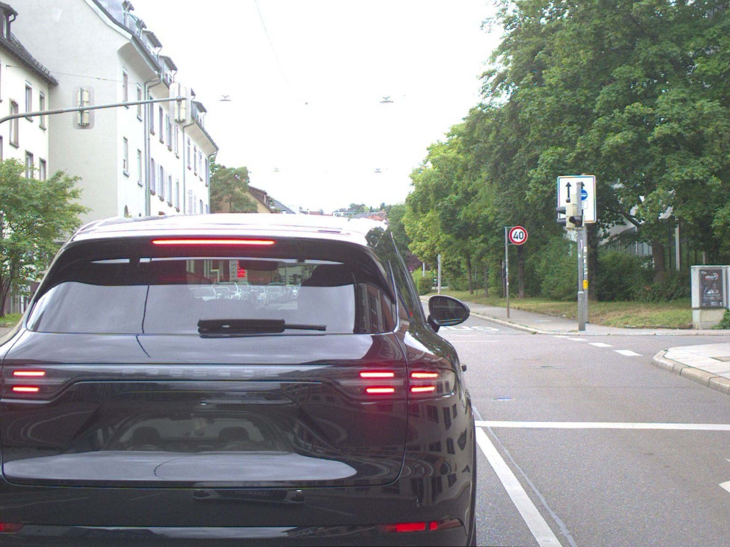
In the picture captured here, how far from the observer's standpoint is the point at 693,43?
4290 centimetres

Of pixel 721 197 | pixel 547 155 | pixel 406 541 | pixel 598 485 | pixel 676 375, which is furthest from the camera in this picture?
pixel 547 155

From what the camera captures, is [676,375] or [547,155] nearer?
[676,375]

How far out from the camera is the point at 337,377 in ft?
17.5

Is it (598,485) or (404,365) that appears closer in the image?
(404,365)

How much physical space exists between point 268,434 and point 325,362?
0.32m

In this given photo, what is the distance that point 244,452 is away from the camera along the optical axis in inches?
208

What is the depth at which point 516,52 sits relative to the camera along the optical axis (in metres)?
53.7

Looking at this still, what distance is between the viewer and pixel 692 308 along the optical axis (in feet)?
141

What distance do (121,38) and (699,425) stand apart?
57.3 metres

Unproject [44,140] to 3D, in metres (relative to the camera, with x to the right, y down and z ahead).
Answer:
(-13.22, -5.47, 64.73)

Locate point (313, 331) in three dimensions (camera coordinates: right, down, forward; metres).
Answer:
(-0.18, 0.20, 5.46)

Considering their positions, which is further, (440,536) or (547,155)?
(547,155)

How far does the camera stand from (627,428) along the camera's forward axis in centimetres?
1400

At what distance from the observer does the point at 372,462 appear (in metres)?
5.38

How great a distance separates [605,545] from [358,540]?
318 cm

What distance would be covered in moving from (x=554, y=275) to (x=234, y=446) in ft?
223

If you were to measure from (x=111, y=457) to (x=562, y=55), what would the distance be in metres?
42.9

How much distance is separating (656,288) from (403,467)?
47262 mm

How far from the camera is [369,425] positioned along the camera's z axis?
17.5 feet

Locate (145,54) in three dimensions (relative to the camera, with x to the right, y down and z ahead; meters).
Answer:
(-9.92, -9.85, 70.90)

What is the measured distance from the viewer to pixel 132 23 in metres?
68.7

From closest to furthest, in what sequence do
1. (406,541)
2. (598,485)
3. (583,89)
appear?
(406,541)
(598,485)
(583,89)
